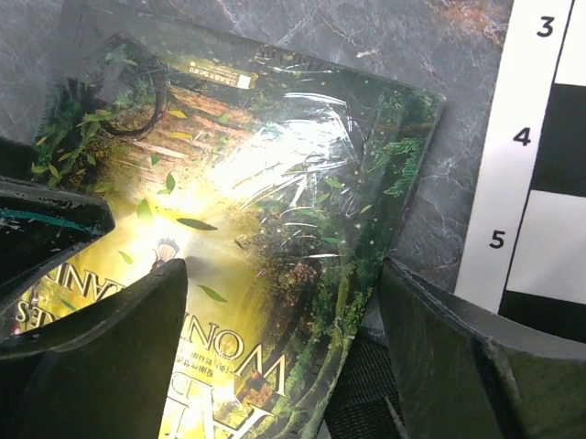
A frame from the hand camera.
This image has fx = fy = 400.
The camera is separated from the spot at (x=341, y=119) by 14 centimetres.
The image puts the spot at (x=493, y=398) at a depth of 7 centimetres.
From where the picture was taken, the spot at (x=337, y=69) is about 14 centimetres away.
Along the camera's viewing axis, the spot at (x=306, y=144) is 14 centimetres out.
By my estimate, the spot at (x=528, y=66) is 14 centimetres from the camera.
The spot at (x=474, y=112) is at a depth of 14 centimetres.
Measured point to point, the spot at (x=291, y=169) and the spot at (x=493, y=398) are 10 centimetres apart.
